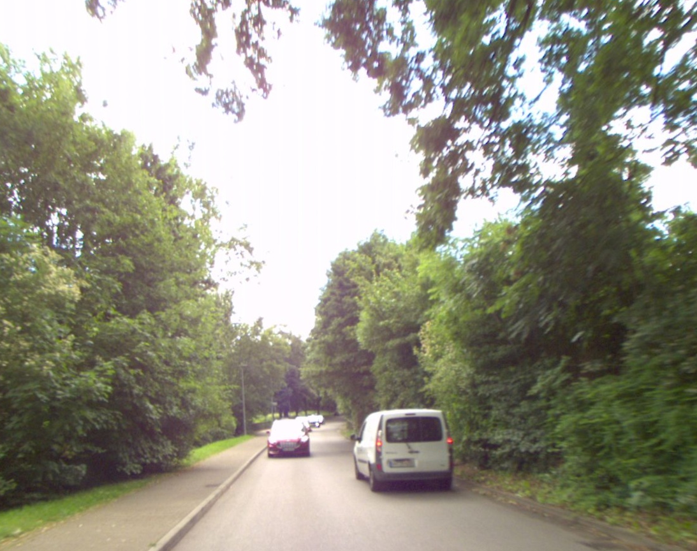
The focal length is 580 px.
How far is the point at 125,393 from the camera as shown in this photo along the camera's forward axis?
12186mm

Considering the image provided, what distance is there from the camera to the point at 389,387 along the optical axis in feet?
69.4

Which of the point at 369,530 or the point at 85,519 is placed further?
the point at 85,519

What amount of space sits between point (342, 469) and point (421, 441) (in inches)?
270

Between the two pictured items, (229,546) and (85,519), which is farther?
(85,519)

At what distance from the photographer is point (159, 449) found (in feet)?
49.6

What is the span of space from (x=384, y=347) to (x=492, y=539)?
16.2 m

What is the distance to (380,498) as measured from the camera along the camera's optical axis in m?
11.1

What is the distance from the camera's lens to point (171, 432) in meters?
17.1

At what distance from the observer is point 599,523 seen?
766 centimetres

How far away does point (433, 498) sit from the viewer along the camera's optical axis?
452 inches

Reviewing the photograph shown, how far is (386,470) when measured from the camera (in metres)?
10.7

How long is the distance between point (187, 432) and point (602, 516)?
1324 centimetres

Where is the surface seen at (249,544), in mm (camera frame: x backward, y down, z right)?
(-7361, 3655, -1381)

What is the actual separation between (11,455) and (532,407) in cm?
981

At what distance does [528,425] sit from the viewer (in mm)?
11472

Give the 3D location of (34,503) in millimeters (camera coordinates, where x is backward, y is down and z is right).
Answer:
(-9978, 4250, -6102)

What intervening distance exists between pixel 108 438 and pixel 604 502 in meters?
10.1

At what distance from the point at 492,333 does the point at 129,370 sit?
7.69 m

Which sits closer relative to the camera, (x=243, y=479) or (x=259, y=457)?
(x=243, y=479)

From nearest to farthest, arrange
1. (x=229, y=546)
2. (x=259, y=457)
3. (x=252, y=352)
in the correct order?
(x=229, y=546) < (x=259, y=457) < (x=252, y=352)

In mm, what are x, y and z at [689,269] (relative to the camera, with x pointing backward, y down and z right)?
(-8801, 17, 4599)

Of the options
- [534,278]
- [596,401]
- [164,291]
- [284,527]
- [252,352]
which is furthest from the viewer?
[252,352]
